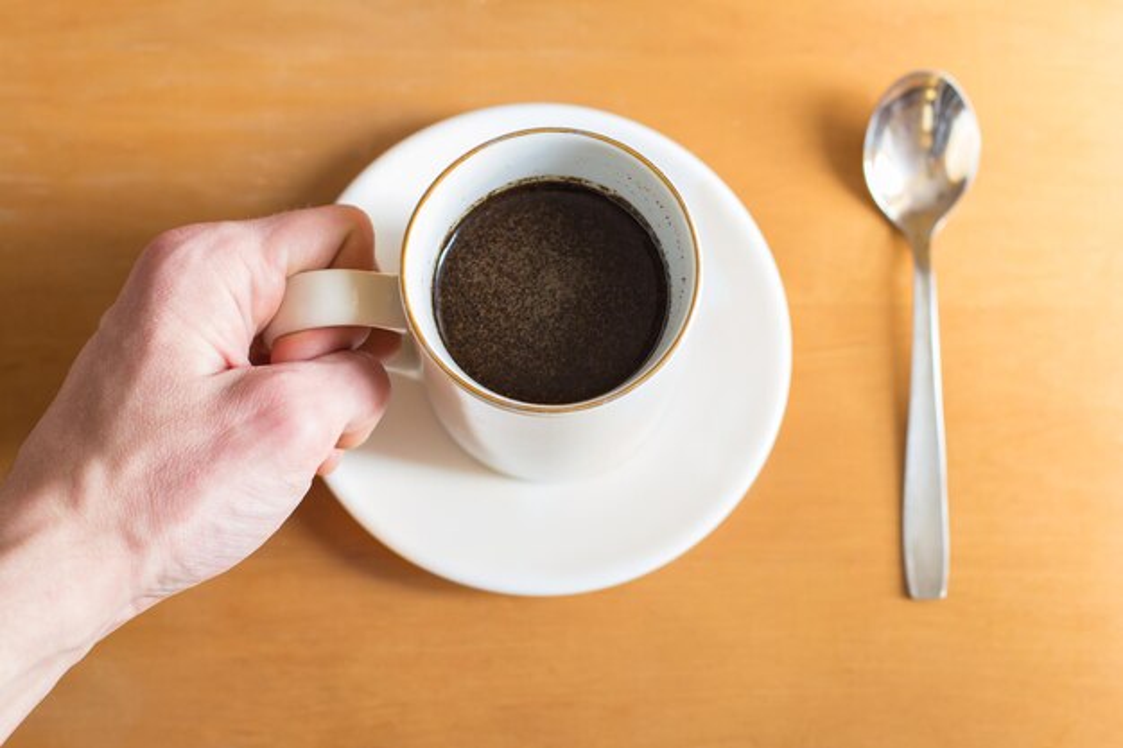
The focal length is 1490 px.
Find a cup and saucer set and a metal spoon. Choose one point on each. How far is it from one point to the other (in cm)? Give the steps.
Cup and saucer set: pixel (574, 452), depth ≈ 37.7 cm
Metal spoon: pixel (917, 207), depth ≈ 43.7 cm
Gap in the image plane ≈ 12.2 cm
Depth gap = 43.7 - 37.7 = 6.0 cm
Distance = √(gap in the image plane² + depth gap²) = √(12.2² + 6.0²) = 13.6 cm
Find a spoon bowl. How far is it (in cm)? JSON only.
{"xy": [921, 151], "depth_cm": 44.0}
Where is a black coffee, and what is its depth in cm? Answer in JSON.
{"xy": [551, 293], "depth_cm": 38.9}
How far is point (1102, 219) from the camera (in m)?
0.444
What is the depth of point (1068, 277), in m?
0.440
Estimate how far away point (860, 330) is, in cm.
43.2
